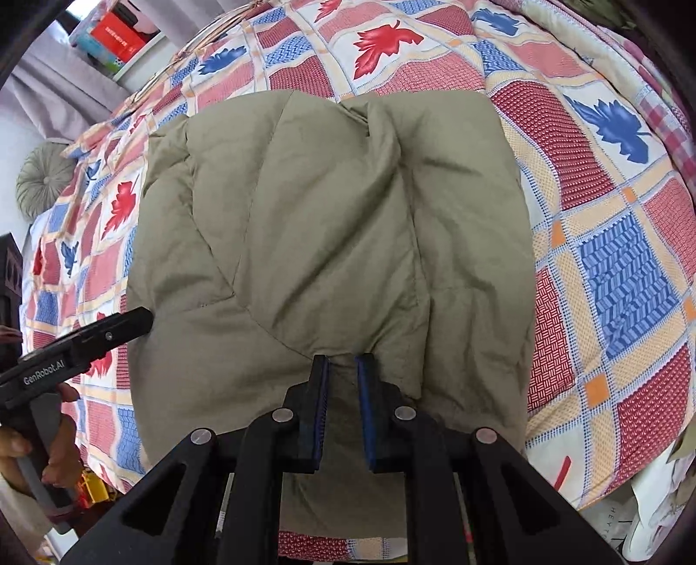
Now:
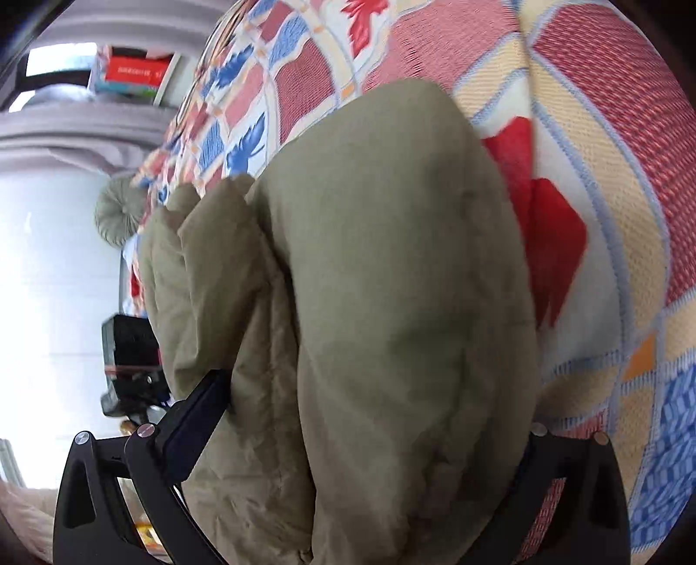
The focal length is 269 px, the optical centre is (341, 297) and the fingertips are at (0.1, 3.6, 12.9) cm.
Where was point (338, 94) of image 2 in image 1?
[337, 98]
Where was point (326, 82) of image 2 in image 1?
[324, 89]
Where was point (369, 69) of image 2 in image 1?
[371, 88]
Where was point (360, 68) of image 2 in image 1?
[360, 86]
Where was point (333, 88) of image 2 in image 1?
[332, 93]
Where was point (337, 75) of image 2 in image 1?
[335, 86]
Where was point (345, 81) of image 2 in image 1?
[344, 91]
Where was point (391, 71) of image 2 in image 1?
[395, 91]
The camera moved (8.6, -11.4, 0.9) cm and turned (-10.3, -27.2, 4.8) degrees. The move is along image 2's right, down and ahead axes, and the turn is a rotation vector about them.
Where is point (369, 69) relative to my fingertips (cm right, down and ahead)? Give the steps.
In image 1: (371, 88)
Lens distortion: large, but it mostly cancels out here
Without the rotation = (371, 88) rotated by (10.3, 27.2, -4.8) degrees = (513, -69)
Disparity in x = 513 - 369 = 144 px
Pixels from centre = 513 - 341 = 172 px
Depth = (focal length × move right - pixels from centre × move ahead) / disparity = (269 × 8.6 - 172 × 0.9) / 144 = (2313.4 - 154.8) / 144 = 2158.6 / 144 = 15.0 cm
Right of the camera ≈ 2.2 cm
Down from the camera ≈ -17.6 cm
Offset = (right, down, depth) - fingertips = (2.2, -17.6, 15.0) - (0.1, 3.6, 12.9) = (2.1, -21.2, 2.1) cm
Would the fingertips close on that exact spot? no
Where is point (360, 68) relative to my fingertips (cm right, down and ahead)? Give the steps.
In image 1: (360, 86)
Lens distortion: large, but it mostly cancels out here
Without the rotation = (360, 86) rotated by (10.3, 27.2, -4.8) degrees = (495, -62)
Disparity in x = 495 - 360 = 135 px
Pixels from centre = 495 - 341 = 154 px
Depth = (focal length × move right - pixels from centre × move ahead) / disparity = (269 × 8.6 - 154 × 0.9) / 135 = (2313.4 - 138.6) / 135 = 2174.8 / 135 = 16.1 cm
Right of the camera ≈ 1.6 cm
Down from the camera ≈ -19.0 cm
Offset = (right, down, depth) - fingertips = (1.6, -19.0, 16.1) - (0.1, 3.6, 12.9) = (1.5, -22.6, 3.2) cm
Would the fingertips close on that exact spot? no
